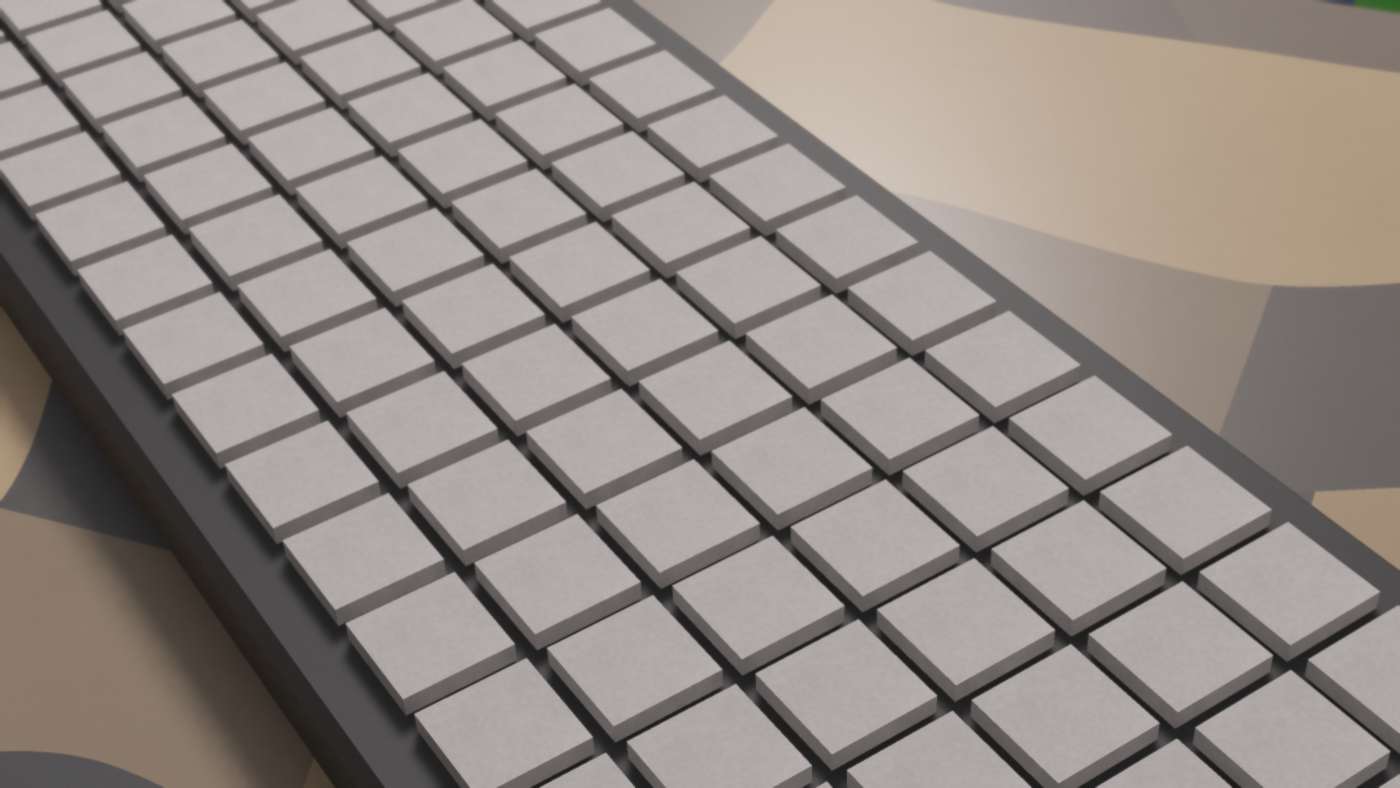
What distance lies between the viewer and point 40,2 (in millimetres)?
402

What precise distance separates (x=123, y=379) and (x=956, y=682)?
137 mm

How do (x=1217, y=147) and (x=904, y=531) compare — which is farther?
(x=1217, y=147)

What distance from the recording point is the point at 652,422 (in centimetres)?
30.2

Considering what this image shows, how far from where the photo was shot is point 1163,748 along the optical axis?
0.25 meters

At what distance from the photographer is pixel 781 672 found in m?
0.26

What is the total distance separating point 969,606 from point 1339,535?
0.174 ft

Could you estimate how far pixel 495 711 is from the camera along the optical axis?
0.26 meters

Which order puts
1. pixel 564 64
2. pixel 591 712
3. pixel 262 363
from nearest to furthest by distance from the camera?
pixel 591 712 → pixel 262 363 → pixel 564 64

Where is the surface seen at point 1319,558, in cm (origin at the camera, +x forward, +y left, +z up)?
(27.6, -8.1, -2.1)

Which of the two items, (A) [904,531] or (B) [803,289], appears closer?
(A) [904,531]

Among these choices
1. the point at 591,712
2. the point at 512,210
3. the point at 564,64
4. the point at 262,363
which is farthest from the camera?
the point at 564,64

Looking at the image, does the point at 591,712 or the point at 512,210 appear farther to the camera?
the point at 512,210

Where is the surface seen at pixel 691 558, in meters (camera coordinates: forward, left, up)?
(0.281, 0.001, -0.022)

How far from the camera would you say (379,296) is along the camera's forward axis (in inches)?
13.08

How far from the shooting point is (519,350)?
1.036 ft

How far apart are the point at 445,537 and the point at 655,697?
43 mm

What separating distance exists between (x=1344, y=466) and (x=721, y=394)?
9.4 centimetres

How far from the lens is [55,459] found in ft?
1.07

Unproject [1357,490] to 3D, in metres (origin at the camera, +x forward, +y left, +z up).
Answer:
(0.311, -0.096, -0.014)

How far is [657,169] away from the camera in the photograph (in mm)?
351

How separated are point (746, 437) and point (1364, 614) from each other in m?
0.09

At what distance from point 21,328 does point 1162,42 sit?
0.713 ft
